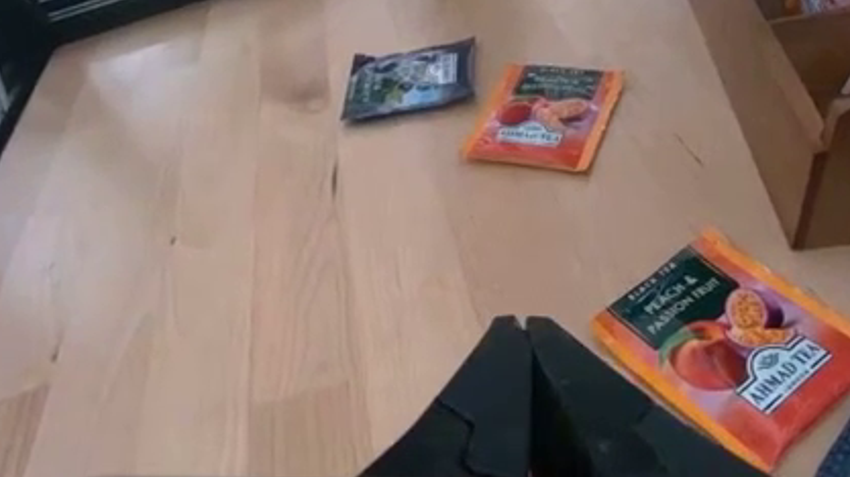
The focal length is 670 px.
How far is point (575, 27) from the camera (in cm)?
38.7
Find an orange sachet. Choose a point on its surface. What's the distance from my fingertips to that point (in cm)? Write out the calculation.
Where the fingertips would meet: at (518, 367), depth ≈ 10.9 cm
Orange sachet: at (543, 123), depth ≈ 32.6 cm
Forward = object depth − fingertip depth = 32.6 − 10.9 = 21.7 cm
Right of the fingertips ≈ 3.3 cm
Down from the fingertips ≈ -8.3 cm
Straight-line distance = √(forward² + right² + down²) = √(21.7² + 3.3² + (-8.3)²) = 23.5 cm
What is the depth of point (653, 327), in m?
0.236
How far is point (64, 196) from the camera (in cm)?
38.8
